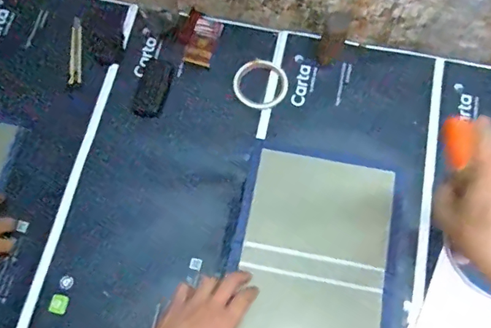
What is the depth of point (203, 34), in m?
0.832
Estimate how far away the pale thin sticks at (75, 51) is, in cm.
84.7
